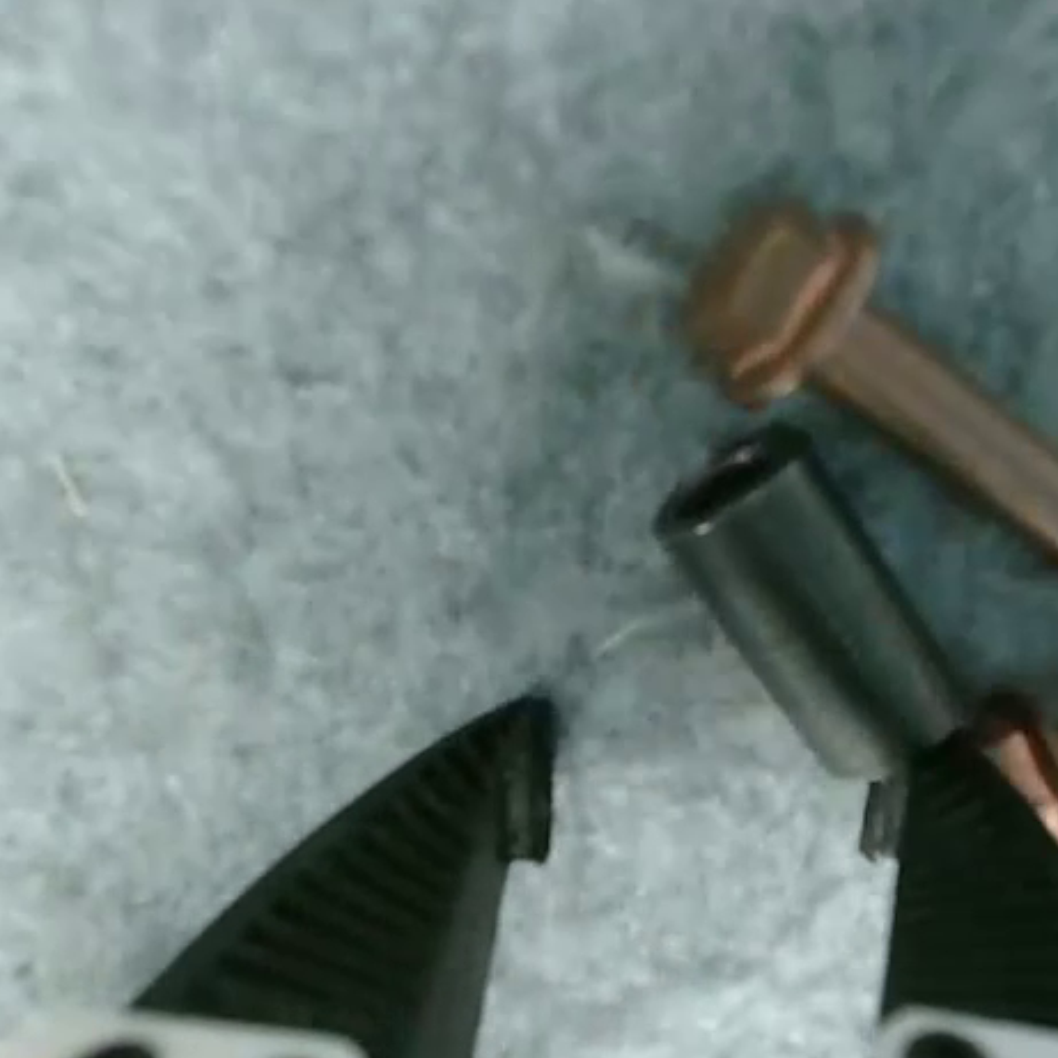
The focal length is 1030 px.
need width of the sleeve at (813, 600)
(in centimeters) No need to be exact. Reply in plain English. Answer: The real width of the sleeve at (813, 600) is roughly 2 centimeters.
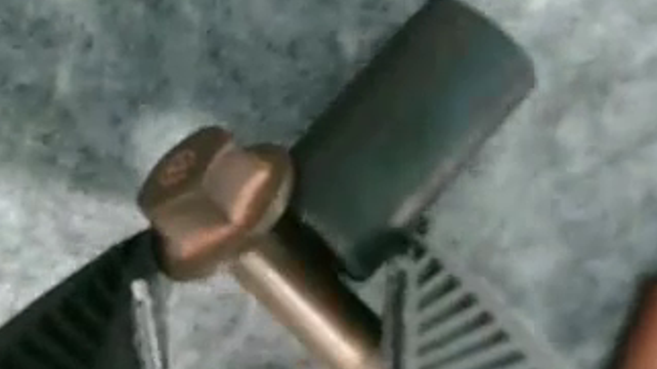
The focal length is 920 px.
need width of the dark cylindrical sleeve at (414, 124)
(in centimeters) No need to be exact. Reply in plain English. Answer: The real width of the dark cylindrical sleeve at (414, 124) is roughly 2 centimeters.
